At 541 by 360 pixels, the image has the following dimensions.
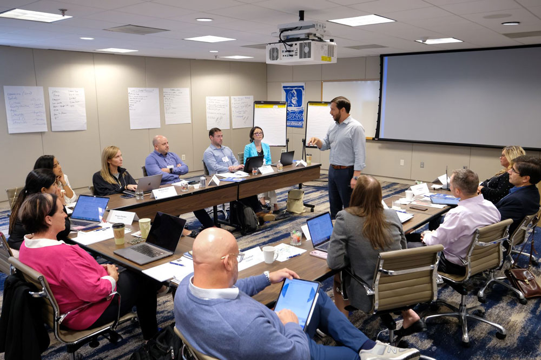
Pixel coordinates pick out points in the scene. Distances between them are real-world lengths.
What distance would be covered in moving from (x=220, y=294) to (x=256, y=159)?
160 inches

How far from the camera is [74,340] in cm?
218

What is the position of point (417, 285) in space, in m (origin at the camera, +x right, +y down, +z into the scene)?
(0.90, 0.64, 2.45)

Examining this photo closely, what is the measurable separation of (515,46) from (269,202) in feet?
15.6

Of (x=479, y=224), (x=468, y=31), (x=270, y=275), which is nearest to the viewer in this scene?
(x=270, y=275)

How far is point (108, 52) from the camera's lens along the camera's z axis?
281 inches

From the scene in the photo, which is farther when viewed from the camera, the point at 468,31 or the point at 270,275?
the point at 468,31

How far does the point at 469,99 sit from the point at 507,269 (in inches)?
179

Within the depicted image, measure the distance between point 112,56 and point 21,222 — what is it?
5.92 meters

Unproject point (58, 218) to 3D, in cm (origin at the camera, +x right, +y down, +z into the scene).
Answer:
(-124, 22, 234)

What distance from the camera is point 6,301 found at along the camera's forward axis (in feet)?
6.93

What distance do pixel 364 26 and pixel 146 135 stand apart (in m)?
5.05

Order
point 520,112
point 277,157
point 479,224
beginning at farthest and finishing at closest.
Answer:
1. point 277,157
2. point 520,112
3. point 479,224

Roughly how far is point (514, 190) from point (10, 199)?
4925 millimetres

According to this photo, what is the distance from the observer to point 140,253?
2.72 m

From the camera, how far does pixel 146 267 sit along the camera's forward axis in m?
2.53

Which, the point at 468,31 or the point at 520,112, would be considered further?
the point at 520,112

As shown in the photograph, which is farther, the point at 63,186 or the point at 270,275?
the point at 63,186

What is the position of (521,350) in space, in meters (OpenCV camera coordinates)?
(1.75, 1.19, 2.79)

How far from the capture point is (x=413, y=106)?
7.91 meters

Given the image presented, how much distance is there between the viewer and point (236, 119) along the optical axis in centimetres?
959

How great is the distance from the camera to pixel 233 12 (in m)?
3.80

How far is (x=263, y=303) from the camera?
2.07 metres
